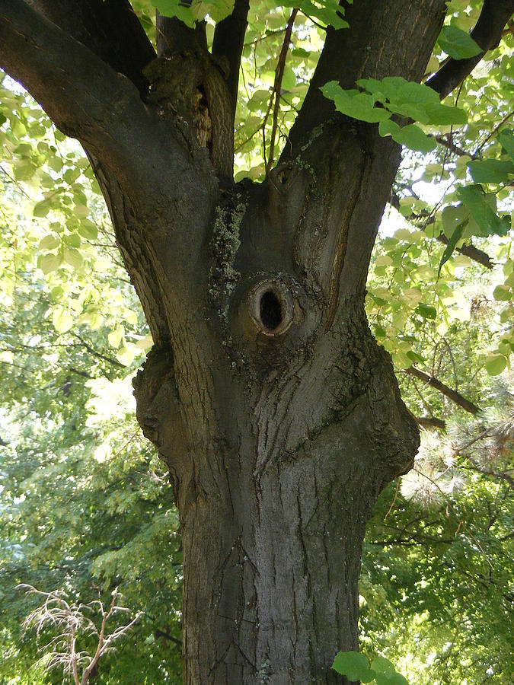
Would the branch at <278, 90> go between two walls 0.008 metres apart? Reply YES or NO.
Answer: NO
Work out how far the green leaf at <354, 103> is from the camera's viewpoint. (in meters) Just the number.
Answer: 1.41
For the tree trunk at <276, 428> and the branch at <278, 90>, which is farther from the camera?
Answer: branch
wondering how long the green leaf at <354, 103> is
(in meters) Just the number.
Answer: 0.12
